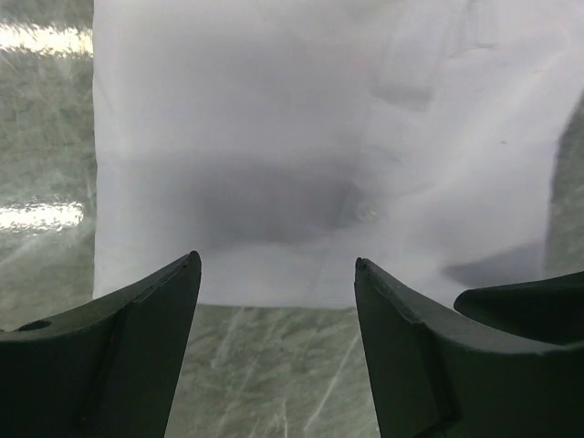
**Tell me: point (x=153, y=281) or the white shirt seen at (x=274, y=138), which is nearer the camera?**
The nearer one is point (x=153, y=281).

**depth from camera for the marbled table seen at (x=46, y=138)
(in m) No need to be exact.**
0.16 m.

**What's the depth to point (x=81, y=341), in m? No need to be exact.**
Its depth is about 0.07 m.

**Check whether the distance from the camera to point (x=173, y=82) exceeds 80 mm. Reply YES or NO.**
YES.

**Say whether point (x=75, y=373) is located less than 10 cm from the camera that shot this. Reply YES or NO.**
YES.

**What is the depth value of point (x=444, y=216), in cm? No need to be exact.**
Depth: 24 cm.

